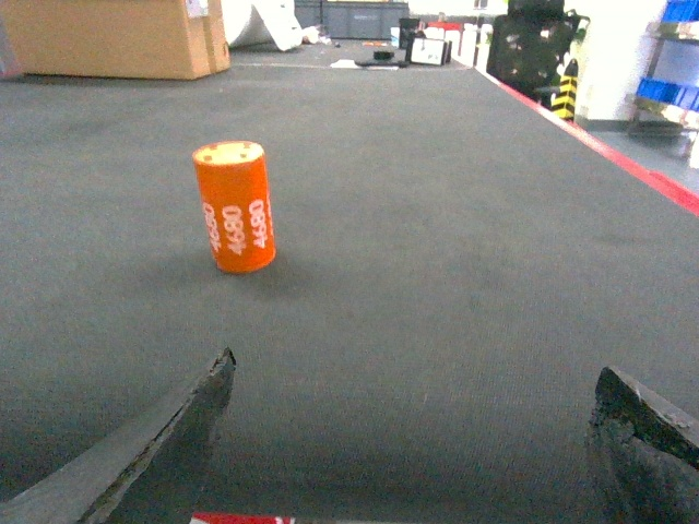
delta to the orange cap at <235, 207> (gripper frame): 9.3 centimetres to the left, then 3.9 centimetres down, then 19.5 centimetres forward.
